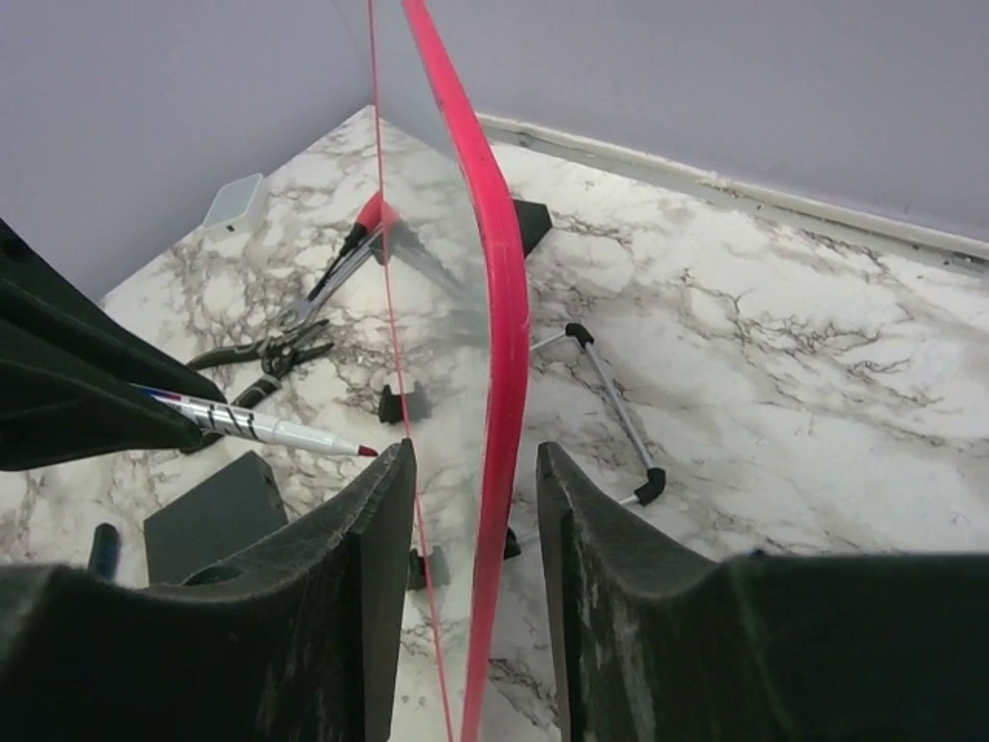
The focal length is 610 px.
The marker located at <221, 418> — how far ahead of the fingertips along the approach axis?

40 mm

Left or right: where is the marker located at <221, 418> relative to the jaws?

left

